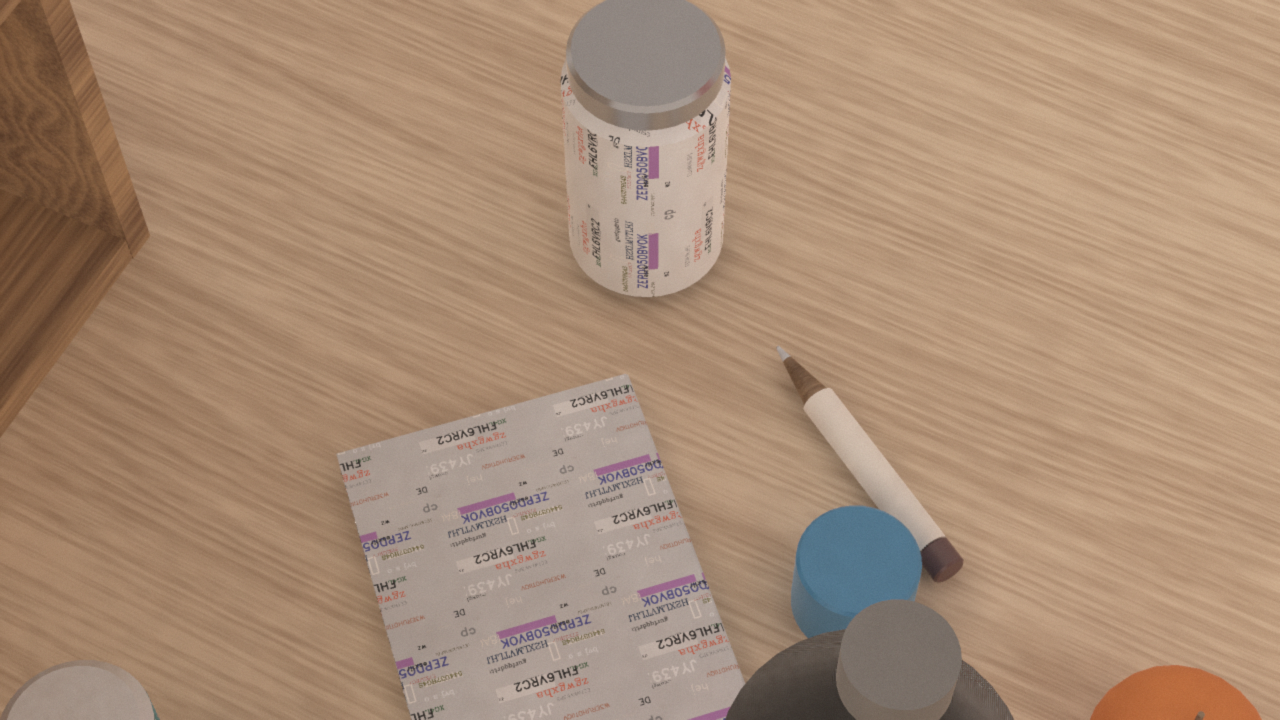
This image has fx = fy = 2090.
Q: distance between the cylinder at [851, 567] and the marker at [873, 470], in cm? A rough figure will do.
About 7 centimetres, straight-line.

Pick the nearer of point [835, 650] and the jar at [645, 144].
point [835, 650]

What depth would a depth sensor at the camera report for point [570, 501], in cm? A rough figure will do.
I'd say 88 centimetres.

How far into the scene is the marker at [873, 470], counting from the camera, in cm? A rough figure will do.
Depth: 89 centimetres.

